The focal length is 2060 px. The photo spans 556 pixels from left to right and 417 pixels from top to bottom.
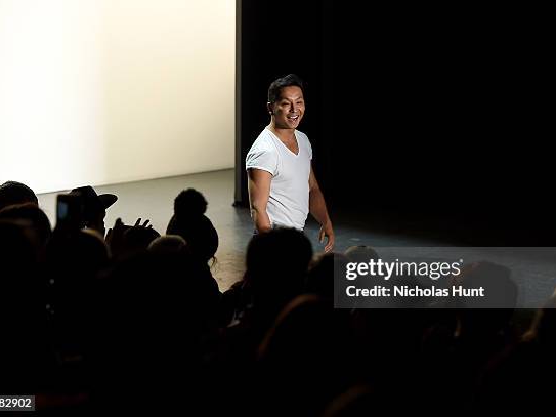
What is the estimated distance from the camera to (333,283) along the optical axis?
5.45 metres

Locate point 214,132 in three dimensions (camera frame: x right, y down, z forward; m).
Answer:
(-0.79, -0.95, 25.67)

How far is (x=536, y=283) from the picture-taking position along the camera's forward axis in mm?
12680

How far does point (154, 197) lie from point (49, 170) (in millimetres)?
1253

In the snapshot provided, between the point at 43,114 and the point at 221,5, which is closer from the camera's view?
the point at 43,114

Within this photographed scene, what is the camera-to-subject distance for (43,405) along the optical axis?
4.81m

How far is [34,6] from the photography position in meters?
20.1

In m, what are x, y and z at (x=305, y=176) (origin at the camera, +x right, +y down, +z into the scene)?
(0.12, -0.14, 9.05)

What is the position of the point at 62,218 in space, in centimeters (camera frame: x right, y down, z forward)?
(-63, 3, 607)

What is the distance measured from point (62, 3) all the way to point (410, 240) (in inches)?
241

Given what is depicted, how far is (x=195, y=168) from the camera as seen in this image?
25218mm

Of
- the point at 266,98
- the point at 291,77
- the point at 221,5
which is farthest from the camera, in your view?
the point at 221,5

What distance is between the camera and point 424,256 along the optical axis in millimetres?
14617

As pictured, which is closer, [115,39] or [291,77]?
[291,77]

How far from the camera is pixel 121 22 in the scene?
869 inches

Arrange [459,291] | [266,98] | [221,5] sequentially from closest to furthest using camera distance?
[459,291] < [266,98] < [221,5]

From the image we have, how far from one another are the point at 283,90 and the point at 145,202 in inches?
446

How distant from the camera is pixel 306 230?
17078 mm

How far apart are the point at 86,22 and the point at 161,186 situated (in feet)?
7.05

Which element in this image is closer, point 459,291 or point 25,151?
point 459,291

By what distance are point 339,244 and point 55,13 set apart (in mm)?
6020

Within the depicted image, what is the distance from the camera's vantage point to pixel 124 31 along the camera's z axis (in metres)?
22.2

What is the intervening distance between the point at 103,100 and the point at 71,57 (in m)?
1.10
